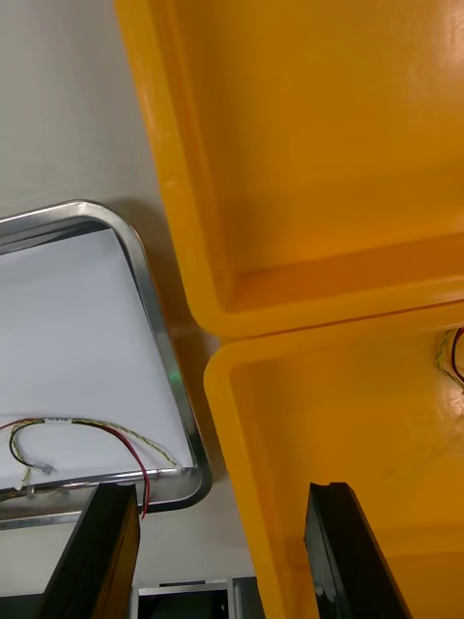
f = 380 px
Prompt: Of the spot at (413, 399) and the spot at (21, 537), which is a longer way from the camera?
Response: spot at (21, 537)

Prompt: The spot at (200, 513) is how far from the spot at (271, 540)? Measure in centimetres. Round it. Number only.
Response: 9

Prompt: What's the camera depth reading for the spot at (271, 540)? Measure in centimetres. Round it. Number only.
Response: 29

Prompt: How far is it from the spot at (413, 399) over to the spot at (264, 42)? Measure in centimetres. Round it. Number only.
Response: 28

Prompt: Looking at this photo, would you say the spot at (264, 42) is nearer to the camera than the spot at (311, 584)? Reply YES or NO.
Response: YES

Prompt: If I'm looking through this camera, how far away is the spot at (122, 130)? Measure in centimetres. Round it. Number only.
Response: 25

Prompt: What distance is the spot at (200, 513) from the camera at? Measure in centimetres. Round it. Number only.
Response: 36

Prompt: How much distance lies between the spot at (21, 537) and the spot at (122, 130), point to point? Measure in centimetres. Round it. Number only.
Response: 41

